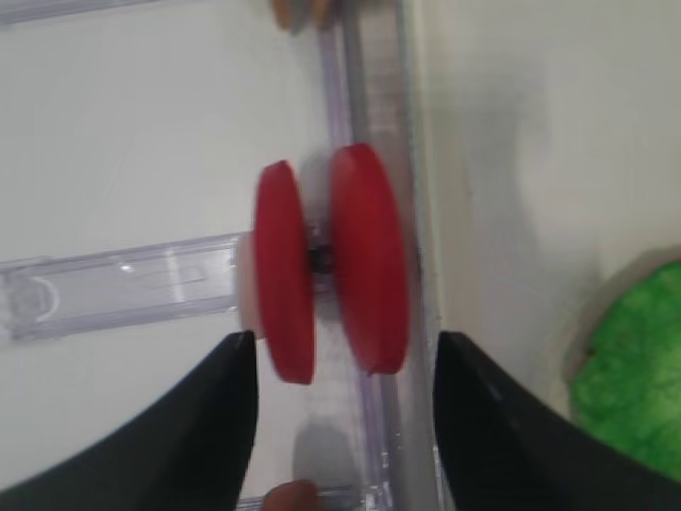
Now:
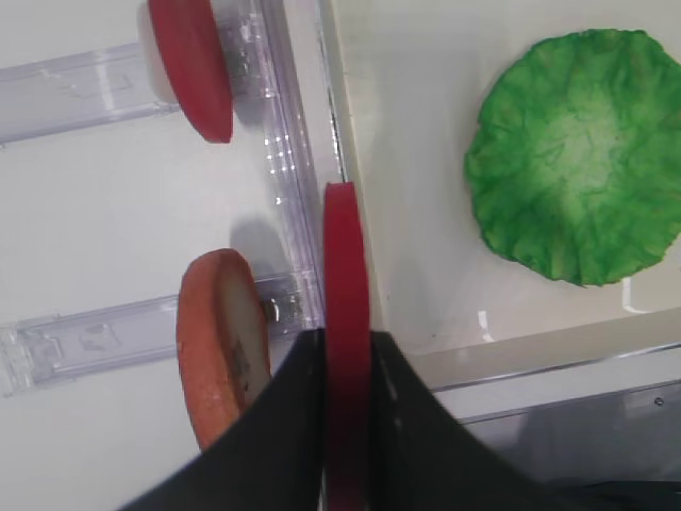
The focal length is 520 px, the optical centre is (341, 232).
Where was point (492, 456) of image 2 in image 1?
on the gripper
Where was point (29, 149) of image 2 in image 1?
[91, 339]
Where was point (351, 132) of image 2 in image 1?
hidden
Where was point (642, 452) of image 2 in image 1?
out of view
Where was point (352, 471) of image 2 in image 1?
moved
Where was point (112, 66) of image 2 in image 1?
[187, 258]
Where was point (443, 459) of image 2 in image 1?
on the gripper
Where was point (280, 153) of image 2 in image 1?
hidden
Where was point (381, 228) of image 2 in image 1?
hidden
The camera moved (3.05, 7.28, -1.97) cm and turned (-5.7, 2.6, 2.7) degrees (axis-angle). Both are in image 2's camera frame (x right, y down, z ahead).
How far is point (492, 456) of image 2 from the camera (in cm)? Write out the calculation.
Same point in image 1: it moves with the camera, so can't triangulate
Depth by eye ~ 7.1 cm
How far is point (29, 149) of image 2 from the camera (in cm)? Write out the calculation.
Same point in image 1: (91, 339)
Lens distortion: small
With the camera's turn undone = (91, 339) rotated by (5.7, -2.6, -2.7) degrees = (70, 300)
Shift in y = 300 - 149 = 151 px
Pixels from centre = 300 - 232 = 68 px
Depth = (focal length * move down - pixels from centre * move ahead) / shift = (520 * 7.28 - 68 * (-1.97)) / 151 = (3785.6 - (-133.96)) / 151 = 3919.56 / 151 = 26.0 cm
